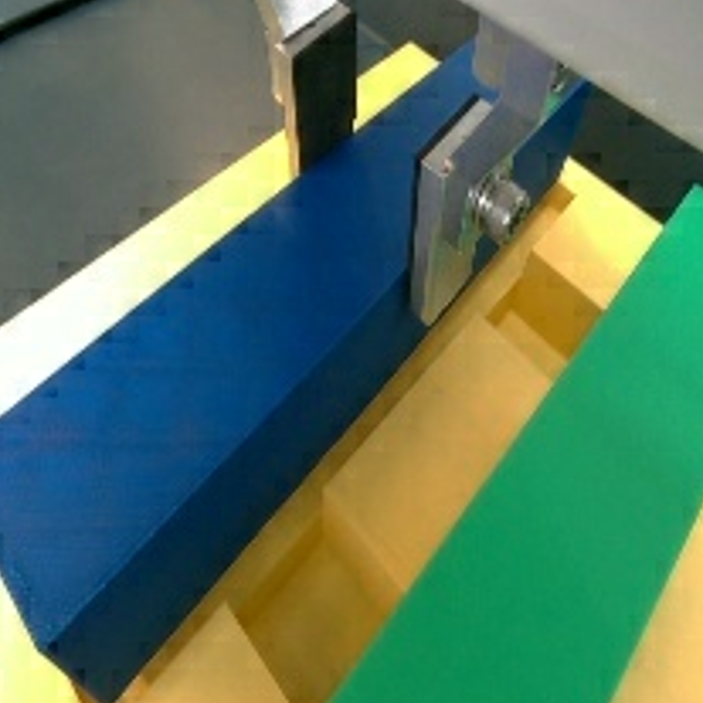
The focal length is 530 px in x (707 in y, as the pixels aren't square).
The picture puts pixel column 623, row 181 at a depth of 27.3 cm.
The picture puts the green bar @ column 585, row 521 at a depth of 11.3 cm.
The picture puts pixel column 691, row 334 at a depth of 13.9 cm.
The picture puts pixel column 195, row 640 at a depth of 12.5 cm.
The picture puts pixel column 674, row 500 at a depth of 11.6 cm.
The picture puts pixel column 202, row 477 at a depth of 10.5 cm.
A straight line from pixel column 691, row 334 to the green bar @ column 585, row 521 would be 5.6 cm long.
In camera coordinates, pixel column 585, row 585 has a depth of 10.7 cm.
